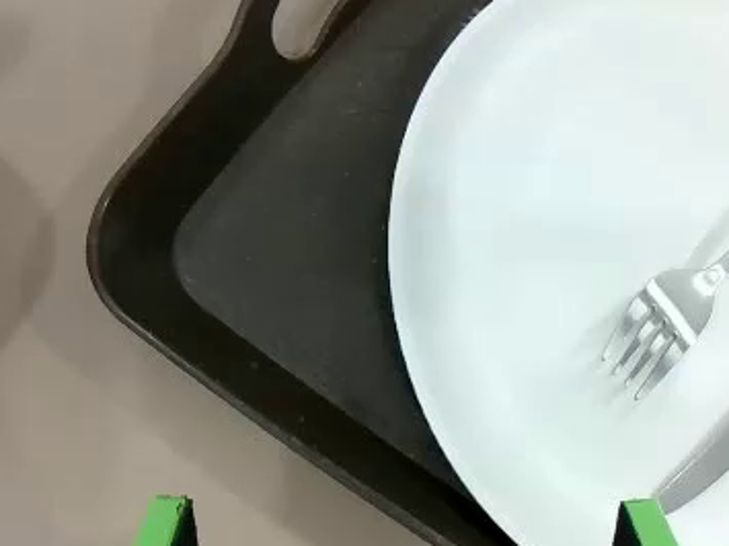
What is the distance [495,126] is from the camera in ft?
0.810

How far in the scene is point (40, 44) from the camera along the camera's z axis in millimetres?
254

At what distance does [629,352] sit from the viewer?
0.811 ft

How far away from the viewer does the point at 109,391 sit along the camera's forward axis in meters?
0.237

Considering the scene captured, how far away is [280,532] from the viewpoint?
237 mm

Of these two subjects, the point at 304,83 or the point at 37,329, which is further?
the point at 304,83

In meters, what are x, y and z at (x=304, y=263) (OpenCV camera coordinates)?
(-0.020, -0.003, 0.247)

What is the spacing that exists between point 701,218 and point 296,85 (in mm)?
156

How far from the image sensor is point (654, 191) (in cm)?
25.8

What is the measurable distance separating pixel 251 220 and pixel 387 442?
0.086 m

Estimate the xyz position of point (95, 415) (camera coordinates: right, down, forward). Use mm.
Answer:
(-91, 47, 235)

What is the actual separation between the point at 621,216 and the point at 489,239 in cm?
5.3

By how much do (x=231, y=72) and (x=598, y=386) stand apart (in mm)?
162

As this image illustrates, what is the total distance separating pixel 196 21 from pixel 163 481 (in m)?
0.164

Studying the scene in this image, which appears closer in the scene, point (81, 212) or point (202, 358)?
point (202, 358)

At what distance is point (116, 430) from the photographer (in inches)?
9.26

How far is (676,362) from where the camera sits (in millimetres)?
250

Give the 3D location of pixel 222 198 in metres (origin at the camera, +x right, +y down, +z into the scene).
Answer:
(-0.048, -0.025, 0.247)

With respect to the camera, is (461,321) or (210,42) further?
(210,42)

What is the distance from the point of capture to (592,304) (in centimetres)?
24.7

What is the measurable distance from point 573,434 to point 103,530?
0.532ft
